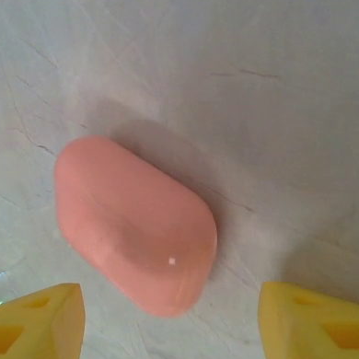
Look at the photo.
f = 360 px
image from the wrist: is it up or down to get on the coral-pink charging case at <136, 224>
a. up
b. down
a.

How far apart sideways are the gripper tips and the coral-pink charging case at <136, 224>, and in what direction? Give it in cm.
left by 0.9cm

